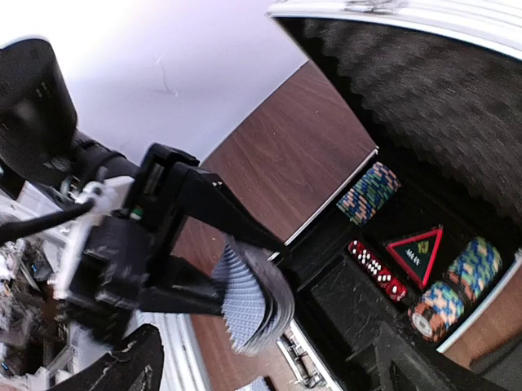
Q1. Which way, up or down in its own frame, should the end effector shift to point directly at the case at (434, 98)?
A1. up

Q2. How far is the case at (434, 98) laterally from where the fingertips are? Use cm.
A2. 10.0 cm to the right

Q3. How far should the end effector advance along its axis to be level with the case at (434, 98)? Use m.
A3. 0.086 m

